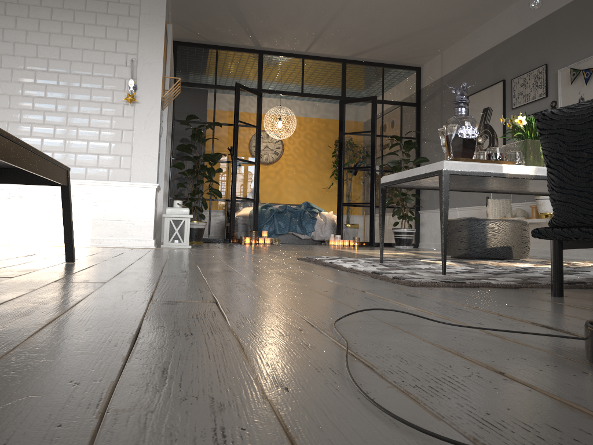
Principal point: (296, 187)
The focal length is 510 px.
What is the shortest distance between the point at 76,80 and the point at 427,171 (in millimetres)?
3579

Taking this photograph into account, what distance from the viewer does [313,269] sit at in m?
2.44

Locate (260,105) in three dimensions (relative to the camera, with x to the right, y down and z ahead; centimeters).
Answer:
(-55, -126, 787)

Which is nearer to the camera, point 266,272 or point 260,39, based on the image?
point 266,272

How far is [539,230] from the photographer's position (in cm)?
161

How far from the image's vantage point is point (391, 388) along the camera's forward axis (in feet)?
1.93

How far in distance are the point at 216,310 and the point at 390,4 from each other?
586 cm

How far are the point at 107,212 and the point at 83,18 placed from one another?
1.80 m

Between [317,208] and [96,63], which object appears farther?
[317,208]

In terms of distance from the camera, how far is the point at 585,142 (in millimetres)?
1387

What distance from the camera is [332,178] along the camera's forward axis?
10.8 m

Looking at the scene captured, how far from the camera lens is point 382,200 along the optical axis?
9.44ft

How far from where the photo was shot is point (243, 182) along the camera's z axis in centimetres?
747

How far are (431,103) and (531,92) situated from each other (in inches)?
96.5

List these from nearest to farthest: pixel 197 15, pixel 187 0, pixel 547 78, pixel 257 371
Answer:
pixel 257 371
pixel 547 78
pixel 187 0
pixel 197 15

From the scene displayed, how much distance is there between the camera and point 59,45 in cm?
465

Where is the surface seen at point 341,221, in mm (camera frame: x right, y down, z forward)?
(701, 533, 7999)

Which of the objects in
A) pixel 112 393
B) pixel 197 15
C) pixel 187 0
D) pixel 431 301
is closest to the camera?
pixel 112 393

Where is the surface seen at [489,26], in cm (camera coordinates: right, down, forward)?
(251, -209, 668)

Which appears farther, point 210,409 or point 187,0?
point 187,0

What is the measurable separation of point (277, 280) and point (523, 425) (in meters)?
1.43

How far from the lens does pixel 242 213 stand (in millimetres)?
7442

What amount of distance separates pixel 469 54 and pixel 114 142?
494 cm
